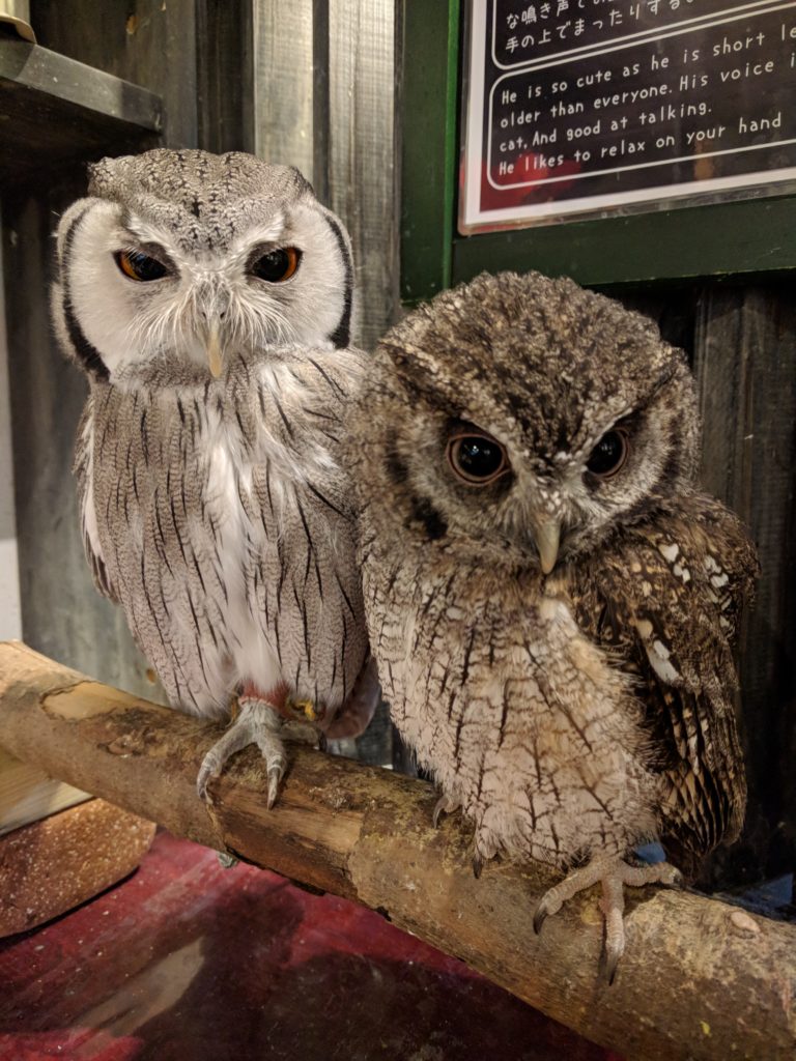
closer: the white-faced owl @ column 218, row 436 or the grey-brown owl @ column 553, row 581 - The grey-brown owl.
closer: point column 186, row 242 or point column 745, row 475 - Point column 186, row 242.
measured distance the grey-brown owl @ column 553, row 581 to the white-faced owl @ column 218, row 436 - 11.5 cm.
